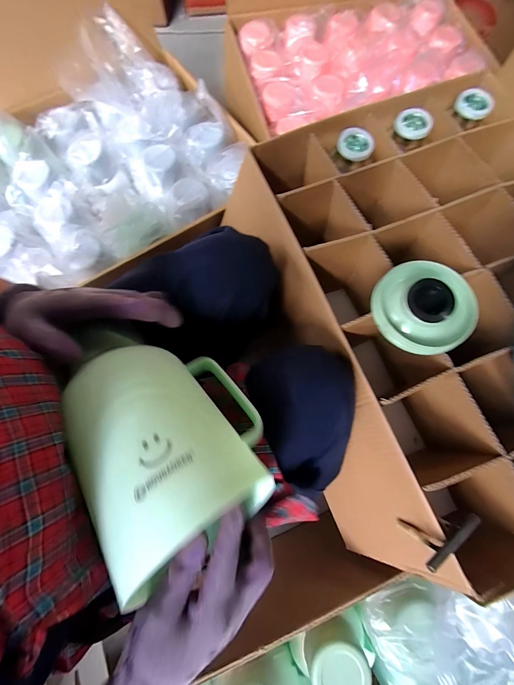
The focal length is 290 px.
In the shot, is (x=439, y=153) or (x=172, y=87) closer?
(x=439, y=153)

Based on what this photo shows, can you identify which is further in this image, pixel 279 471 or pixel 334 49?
pixel 334 49

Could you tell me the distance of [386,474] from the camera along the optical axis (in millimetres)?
384

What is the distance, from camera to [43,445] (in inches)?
8.04

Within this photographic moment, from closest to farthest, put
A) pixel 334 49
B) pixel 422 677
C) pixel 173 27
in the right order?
pixel 422 677 < pixel 334 49 < pixel 173 27

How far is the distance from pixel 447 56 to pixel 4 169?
3.911ft

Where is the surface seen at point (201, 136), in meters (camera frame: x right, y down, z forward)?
(-0.130, -0.478, 0.677)

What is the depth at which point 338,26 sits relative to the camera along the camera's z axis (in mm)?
813

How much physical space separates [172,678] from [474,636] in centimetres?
44.1

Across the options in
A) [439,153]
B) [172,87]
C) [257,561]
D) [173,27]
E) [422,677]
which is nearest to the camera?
[257,561]

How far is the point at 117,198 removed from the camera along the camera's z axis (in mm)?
578

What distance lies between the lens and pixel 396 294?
0.396 m

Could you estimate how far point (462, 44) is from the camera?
79.4 cm

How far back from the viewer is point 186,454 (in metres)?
0.204

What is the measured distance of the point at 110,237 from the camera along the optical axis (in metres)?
0.554

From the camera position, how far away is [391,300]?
399mm

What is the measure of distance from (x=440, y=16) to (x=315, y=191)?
90.9cm

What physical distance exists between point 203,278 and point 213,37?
1.315 m

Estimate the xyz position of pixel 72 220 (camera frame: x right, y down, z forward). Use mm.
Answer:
(-397, -263, 626)

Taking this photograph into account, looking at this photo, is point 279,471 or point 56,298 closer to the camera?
point 56,298

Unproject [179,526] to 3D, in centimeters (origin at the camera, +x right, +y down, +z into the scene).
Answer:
(-4.7, 11.2, 17.7)

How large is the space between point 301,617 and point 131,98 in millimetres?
1068

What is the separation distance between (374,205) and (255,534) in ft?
1.992
